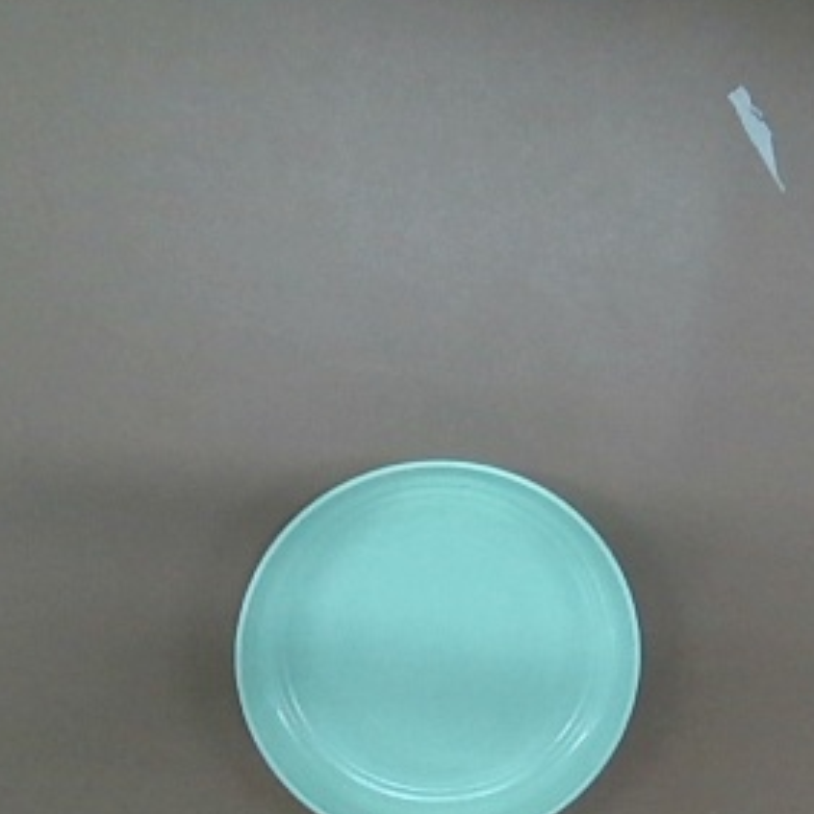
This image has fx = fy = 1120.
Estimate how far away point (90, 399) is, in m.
0.544
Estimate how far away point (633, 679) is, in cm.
55.0
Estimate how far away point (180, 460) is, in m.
0.550
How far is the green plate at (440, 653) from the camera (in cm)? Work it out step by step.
Actual size ≈ 19.8 cm
Edge pixels: (257, 747), (618, 566)
Size in pixels = √((618 - 257)² + (747 - 566)²) = 404 px
Depth = focal length × actual size / size in pixels = 1120 × 19.8 / 404 = 54.9 cm
